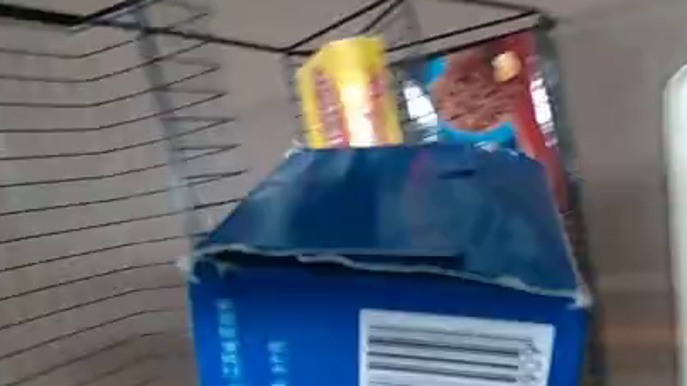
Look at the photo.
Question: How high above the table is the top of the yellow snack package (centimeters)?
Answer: 22.3 cm.

